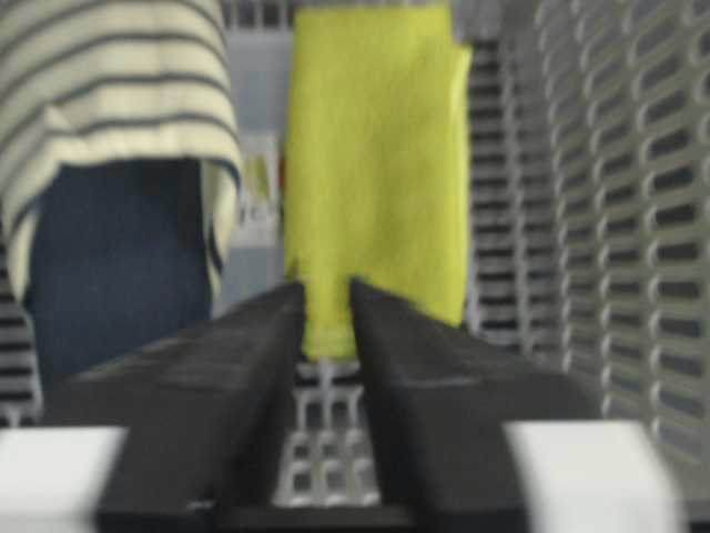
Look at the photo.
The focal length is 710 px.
1. From the viewpoint of this shot, is the cloth at column 377, row 167 under 10 cm away?
no
2. How far off is the point at column 155, row 219 from whoever took this picture? [cm]
28.0
3. The point at column 190, row 104 — depth? [cm]
27.4
4. Depth estimate for the point at column 28, row 52, please. [cm]
27.1
